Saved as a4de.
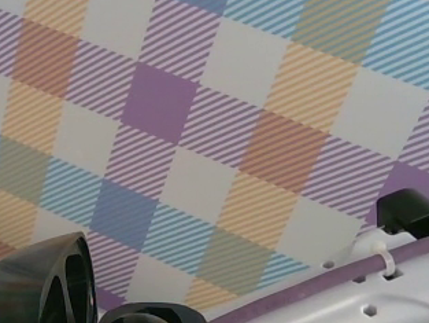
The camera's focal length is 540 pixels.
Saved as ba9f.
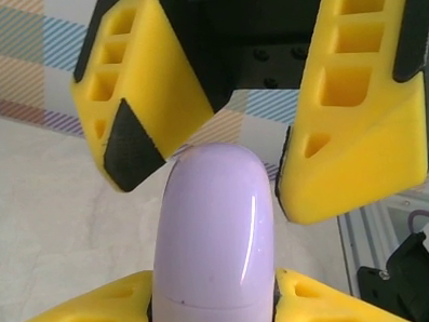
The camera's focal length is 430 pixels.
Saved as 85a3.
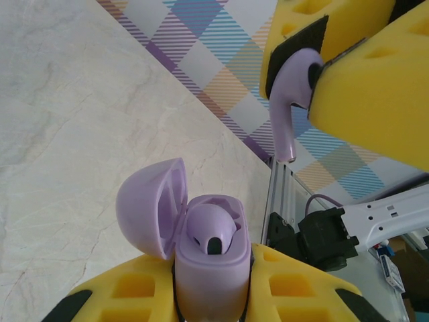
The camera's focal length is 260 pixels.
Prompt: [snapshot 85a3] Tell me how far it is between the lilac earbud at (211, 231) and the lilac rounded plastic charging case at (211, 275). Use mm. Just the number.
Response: 10

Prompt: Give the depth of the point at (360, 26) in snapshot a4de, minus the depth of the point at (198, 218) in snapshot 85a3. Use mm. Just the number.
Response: 599

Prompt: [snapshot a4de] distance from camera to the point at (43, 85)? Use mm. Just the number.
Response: 761

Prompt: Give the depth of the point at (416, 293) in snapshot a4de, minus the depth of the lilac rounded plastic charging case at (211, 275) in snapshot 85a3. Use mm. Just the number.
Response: 175

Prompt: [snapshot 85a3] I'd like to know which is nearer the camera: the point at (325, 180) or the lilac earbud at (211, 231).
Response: lilac earbud at (211, 231)

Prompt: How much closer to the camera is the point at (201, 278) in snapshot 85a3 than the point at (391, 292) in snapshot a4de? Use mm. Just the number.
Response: 176

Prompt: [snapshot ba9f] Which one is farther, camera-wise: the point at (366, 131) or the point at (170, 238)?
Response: point at (366, 131)

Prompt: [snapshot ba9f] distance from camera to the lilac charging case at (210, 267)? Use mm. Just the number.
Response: 63

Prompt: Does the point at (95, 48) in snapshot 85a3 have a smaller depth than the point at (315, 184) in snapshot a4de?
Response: yep

